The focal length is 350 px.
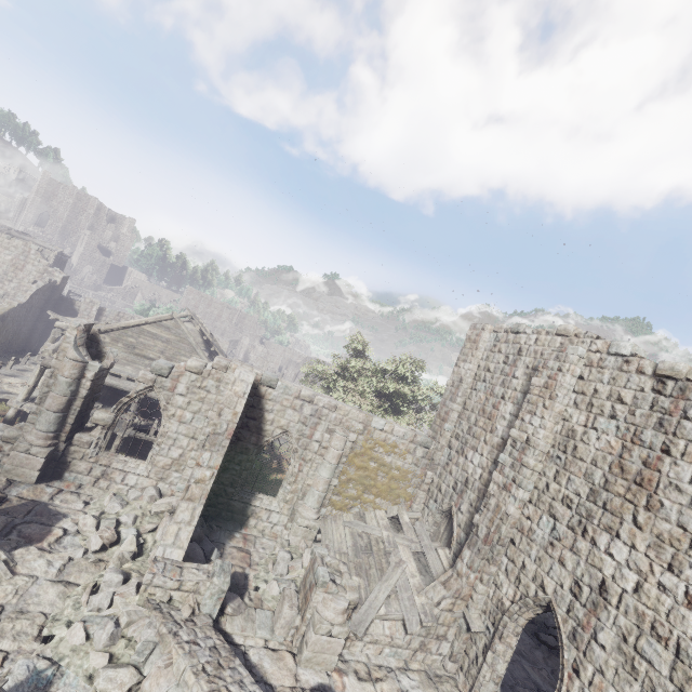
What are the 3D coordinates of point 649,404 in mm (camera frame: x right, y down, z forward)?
(8005, 1555, 9133)

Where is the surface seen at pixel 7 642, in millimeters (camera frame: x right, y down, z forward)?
(-6881, 6025, 7023)

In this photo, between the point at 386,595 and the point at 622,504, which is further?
the point at 386,595

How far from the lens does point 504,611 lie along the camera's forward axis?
10453 millimetres

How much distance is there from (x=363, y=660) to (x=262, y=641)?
3.15 meters

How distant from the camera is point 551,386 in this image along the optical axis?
11562mm

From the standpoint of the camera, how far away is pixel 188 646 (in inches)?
303

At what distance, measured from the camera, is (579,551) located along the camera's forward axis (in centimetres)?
927

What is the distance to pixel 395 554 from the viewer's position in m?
13.1

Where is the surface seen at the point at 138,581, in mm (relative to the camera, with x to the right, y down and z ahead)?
(-5377, 6107, 8984)

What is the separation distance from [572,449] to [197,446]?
12.9 metres

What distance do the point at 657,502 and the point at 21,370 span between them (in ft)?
93.6

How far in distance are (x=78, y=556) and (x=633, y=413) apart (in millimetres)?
15742

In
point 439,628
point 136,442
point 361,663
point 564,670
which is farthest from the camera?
point 136,442

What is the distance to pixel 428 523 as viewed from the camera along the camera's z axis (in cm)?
1508

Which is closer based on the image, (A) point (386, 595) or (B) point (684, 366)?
(B) point (684, 366)

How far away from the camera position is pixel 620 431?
9516 mm

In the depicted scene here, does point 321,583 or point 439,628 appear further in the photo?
point 439,628

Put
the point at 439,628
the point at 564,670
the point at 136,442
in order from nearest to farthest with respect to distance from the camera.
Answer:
1. the point at 564,670
2. the point at 439,628
3. the point at 136,442

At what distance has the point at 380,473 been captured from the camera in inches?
613

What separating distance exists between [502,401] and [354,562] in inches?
329

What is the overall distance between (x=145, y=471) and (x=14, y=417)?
348 inches

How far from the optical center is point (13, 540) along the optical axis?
30.4 feet
